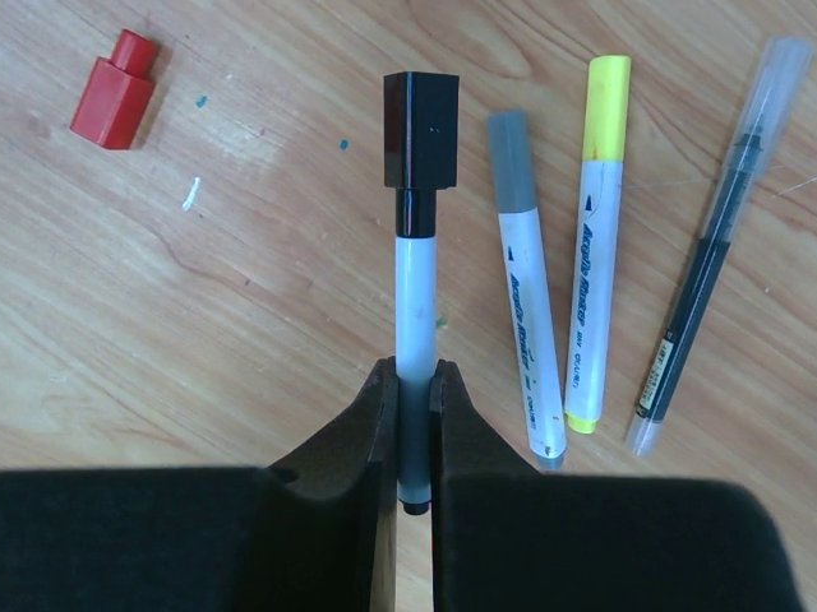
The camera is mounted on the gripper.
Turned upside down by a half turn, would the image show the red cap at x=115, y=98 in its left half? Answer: no
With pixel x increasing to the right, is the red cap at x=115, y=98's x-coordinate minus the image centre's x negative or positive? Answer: negative
